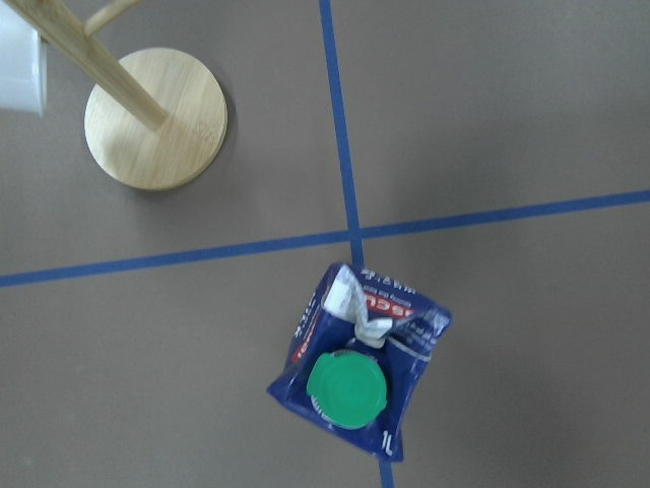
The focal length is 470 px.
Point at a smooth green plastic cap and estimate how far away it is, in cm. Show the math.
Pixel: (346, 383)
Opposite edges: (318, 357), (376, 415)
Apparent span = √((376 − 318)² + (415 − 357)²) = 82 px
Actual span ≈ 3.5 cm
Depth = focal length × actual span ÷ apparent span = 470 × 3.5 ÷ 82 = 20.1 cm
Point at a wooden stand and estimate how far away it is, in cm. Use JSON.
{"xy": [156, 117], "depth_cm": 40.4}
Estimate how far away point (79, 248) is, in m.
0.422
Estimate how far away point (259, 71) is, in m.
0.431
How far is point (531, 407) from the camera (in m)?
0.389
